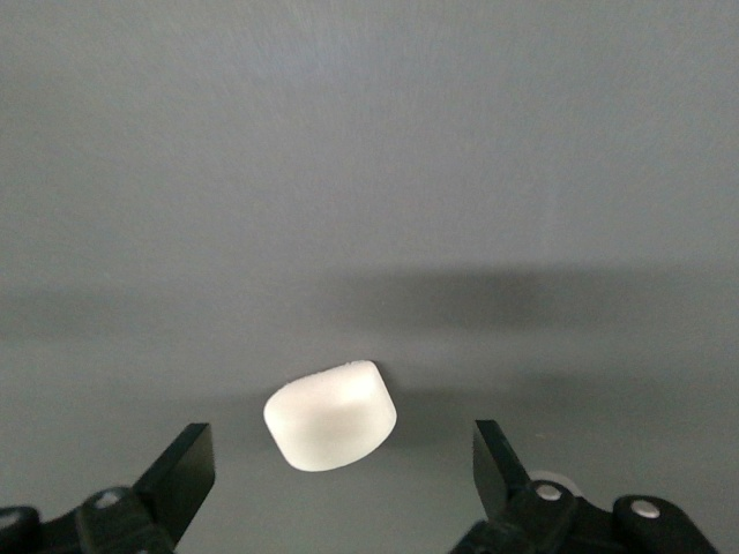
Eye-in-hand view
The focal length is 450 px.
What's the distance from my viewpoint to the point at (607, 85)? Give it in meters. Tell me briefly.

The camera is separated from the point at (607, 85) by 0.196 m.

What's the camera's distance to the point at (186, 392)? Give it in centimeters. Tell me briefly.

Measured from the camera, the point at (186, 392) is 24.9 cm away.

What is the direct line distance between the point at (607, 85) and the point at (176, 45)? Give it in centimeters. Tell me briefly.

The distance separating the point at (607, 85) and the point at (176, 45) is roughly 19.3 cm.

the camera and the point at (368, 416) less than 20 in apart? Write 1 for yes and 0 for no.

1

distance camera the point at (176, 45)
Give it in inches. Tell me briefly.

From where the picture was taken, the point at (176, 45) is about 7.9 in away.

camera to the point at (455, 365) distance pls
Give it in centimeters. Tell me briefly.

From the lens, the point at (455, 365) is about 23.7 cm away.

